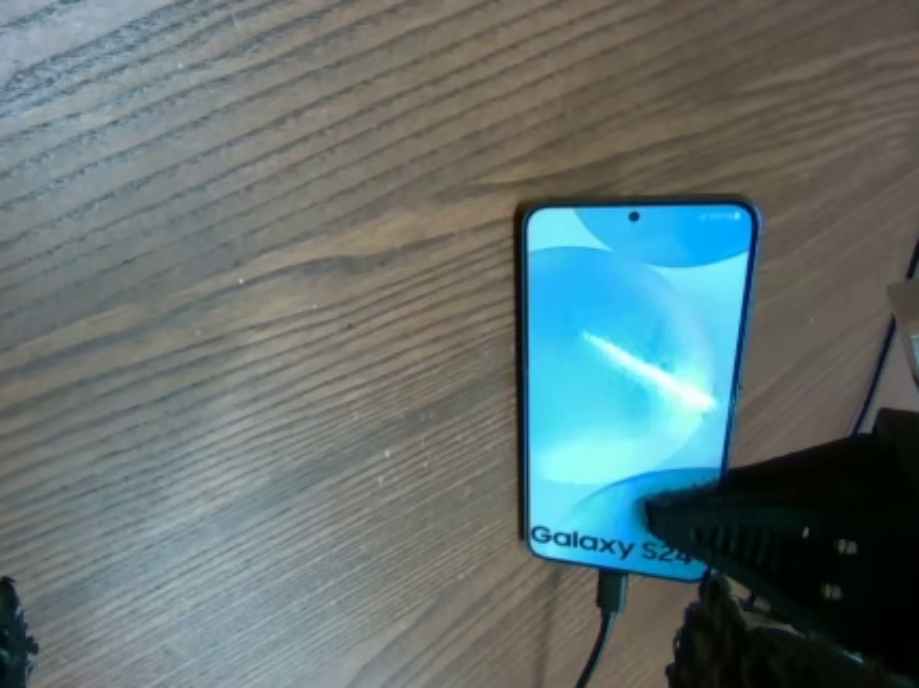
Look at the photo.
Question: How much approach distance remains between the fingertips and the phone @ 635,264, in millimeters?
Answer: Roughly 161mm.

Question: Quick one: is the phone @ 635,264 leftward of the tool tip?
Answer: No.

